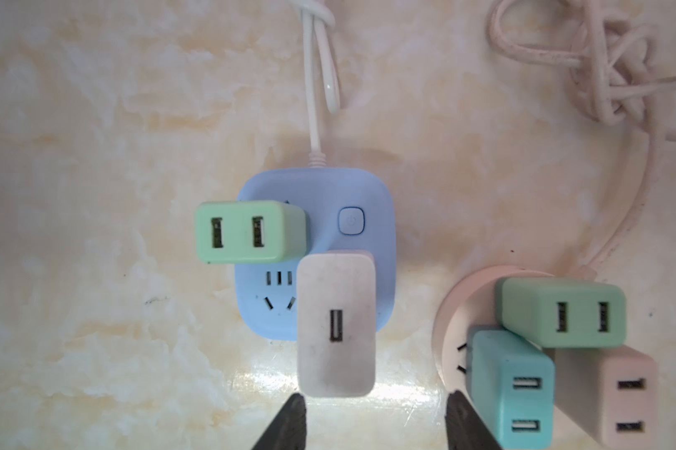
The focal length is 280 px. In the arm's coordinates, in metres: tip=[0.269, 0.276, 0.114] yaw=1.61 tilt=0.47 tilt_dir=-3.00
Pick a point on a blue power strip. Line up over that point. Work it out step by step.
Blue power strip: pixel (363, 190)
Where the gripper would land: (374, 384)
Offset right in the image ≈ -0.009 m
Offset up in the image ≈ 0.084 m
Image right, in the arm's axes = (cos(yaw), sin(yaw)) = (cos(1.61), sin(1.61)) = (-0.039, 0.999)
Image up, in the arm's axes = (-sin(yaw), cos(yaw)) = (-0.999, -0.039)
Move = offset right * image right + offset up * image up = -0.009 * (-0.039, 0.999) + 0.084 * (-0.999, -0.039) = (-0.084, -0.012) m
Goal = tip + move = (0.269, 0.276) + (-0.084, -0.012) = (0.185, 0.264) m
Length of the move = sqrt((-0.084)^2 + (-0.012)^2) = 0.085 m
Lined up before moving (within 0.02 m)? 0.085 >= 0.02, so no
